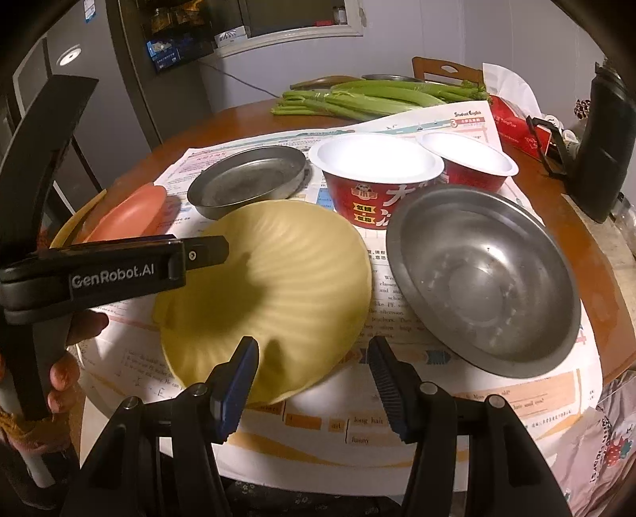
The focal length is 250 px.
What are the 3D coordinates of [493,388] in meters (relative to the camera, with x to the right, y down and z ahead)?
(0.107, 0.067, 0.107)

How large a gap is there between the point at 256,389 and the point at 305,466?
0.168 ft

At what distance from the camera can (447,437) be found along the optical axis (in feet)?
0.162

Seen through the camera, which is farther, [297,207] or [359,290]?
[297,207]

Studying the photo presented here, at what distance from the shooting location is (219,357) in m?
0.136

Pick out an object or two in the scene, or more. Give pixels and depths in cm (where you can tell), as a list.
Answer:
- dark metal plate (247, 175): 27.9 cm
- red box (521, 127)
- steel bowl (481, 278): 15.2 cm
- yellow ribbed plate (274, 286): 16.4 cm
- orange plate (131, 215): 25.6 cm

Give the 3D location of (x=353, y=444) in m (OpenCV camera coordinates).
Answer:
(0.020, 0.086, 0.104)

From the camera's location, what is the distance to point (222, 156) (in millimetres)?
341

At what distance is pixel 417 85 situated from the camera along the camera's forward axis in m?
0.326

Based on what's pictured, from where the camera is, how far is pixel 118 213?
251 millimetres

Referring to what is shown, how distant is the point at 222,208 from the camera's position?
0.205 meters

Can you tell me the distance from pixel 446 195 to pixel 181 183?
343 mm

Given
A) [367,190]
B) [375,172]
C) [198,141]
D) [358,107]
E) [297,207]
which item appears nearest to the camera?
[367,190]

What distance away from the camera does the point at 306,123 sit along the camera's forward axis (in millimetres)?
388

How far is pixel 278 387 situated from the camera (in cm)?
12.1

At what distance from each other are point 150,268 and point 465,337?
17.1 cm

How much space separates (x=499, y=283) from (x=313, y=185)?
19.9 cm

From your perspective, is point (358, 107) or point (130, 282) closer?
point (130, 282)
